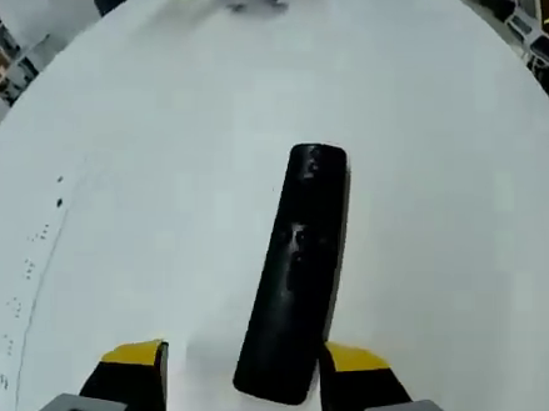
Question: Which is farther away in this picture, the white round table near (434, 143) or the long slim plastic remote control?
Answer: the white round table

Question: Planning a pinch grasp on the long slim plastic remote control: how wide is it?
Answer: 4 centimeters

